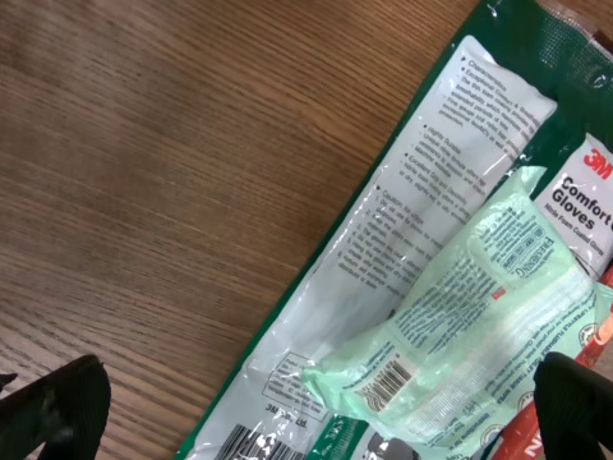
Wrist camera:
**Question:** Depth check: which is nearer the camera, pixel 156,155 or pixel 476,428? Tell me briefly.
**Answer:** Depth-wise, of pixel 156,155 and pixel 476,428, the nearer is pixel 476,428.

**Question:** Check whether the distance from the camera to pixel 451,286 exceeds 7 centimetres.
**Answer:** Yes.

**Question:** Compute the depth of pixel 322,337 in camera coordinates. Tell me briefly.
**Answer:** The picture puts pixel 322,337 at a depth of 18.0 centimetres.

